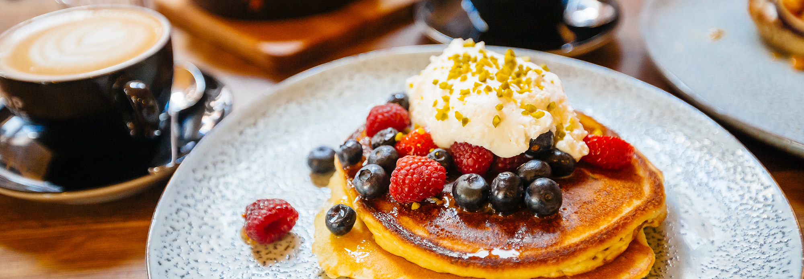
the raspberry at [416, 179] grip opening ... 0.7 inches
which farther the silver spoon at [182, 98] or the raspberry at [416, 179] ... the silver spoon
length of the whipped cream dollop ... 3.1 inches
the whipped cream dollop camera range ... 9.2 inches
